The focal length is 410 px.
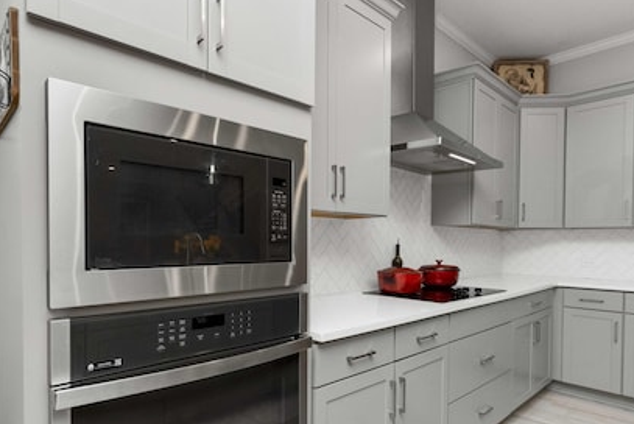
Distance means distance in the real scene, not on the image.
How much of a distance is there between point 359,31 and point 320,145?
0.66 metres

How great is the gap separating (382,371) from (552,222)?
2.88 m

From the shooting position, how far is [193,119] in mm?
1109

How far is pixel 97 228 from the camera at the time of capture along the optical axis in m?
0.91

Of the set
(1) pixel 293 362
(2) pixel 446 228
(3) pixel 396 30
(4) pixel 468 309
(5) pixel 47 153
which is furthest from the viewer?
(2) pixel 446 228

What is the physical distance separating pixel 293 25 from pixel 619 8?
3.33m

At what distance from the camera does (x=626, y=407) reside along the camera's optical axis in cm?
329

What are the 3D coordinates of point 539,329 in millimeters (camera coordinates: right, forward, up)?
(1700, 3267, -924)

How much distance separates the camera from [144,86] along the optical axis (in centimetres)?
106

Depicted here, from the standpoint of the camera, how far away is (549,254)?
4.23 meters

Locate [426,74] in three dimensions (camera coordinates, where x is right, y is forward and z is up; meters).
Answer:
(0.71, 2.94, 0.91)

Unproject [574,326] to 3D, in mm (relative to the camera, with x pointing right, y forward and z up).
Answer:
(2079, 3486, -955)

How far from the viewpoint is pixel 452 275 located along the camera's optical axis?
8.49 ft

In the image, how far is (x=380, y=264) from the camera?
2.85 m

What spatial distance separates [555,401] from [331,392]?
2807 mm

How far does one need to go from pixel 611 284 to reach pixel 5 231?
413 cm

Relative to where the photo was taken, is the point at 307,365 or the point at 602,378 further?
the point at 602,378

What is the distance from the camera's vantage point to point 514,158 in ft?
12.6

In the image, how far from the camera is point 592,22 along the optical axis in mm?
3752

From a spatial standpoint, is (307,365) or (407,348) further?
(407,348)

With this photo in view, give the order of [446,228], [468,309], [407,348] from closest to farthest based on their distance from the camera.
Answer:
[407,348]
[468,309]
[446,228]

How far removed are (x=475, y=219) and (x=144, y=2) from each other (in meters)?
2.83

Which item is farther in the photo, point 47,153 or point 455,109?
point 455,109
